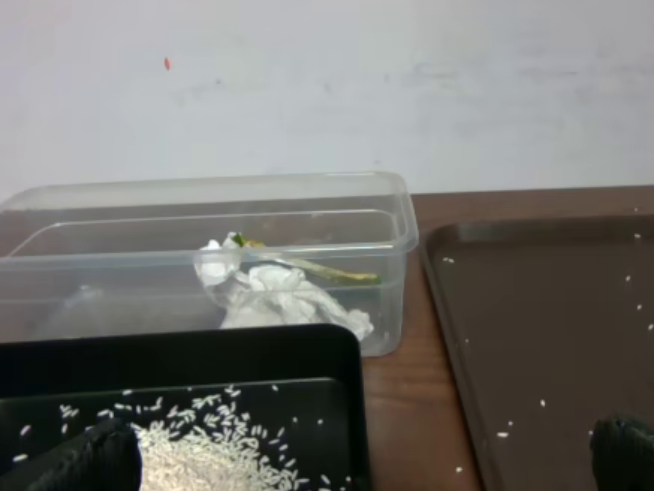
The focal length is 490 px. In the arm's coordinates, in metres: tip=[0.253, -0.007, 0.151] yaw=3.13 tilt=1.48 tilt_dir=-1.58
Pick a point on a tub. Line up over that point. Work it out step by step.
Tub: pixel (105, 256)
Going straight down, the gripper lands: below the image
Error right in the image ≈ -0.157 m
Error up in the image ≈ 0.195 m
Image right, in the arm's axes = (cos(yaw), sin(yaw)) = (cos(3.13), sin(3.13)) = (-1.000, 0.012)
Image up, in the arm's axes = (-sin(yaw), cos(yaw)) = (-0.012, -1.000)
Move = error right × image right + error up × image up = -0.157 × (-1.000, 0.012) + 0.195 × (-0.012, -1.000) = (0.155, -0.197) m
New position = tip + move = (0.253, -0.007) + (0.155, -0.197) = (0.408, -0.204) m
Distance to move = √(0.155² + (-0.197)²) = 0.251 m
Lined up before moving (within 0.02 m)? 0.251 ≥ 0.02, so no
